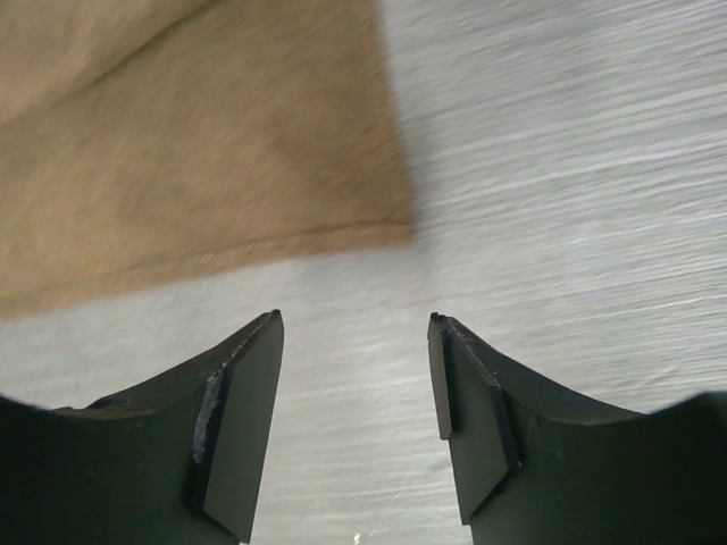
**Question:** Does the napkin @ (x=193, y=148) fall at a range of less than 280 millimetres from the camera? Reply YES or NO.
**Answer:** YES.

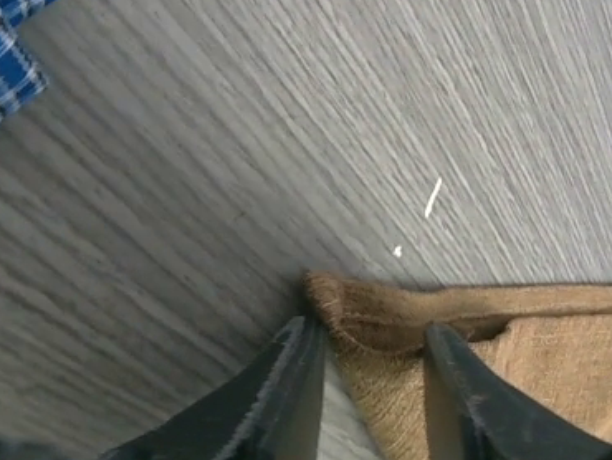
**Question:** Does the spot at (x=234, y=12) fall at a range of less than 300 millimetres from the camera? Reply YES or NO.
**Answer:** YES.

